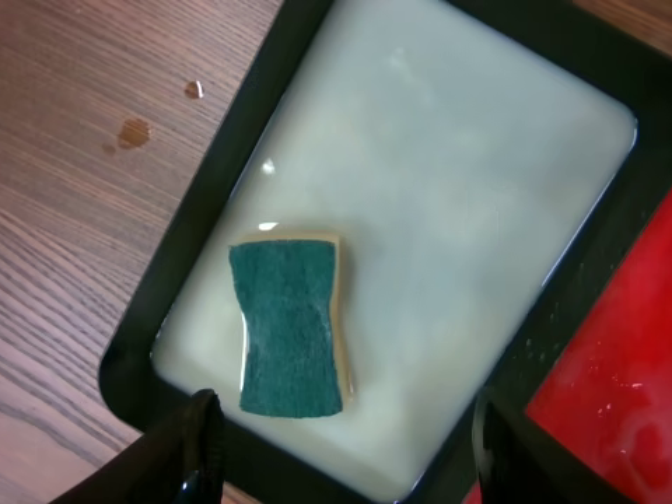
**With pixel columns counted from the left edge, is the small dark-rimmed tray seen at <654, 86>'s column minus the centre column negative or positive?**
Positive

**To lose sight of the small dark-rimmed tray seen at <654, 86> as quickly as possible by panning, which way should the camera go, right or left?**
Left

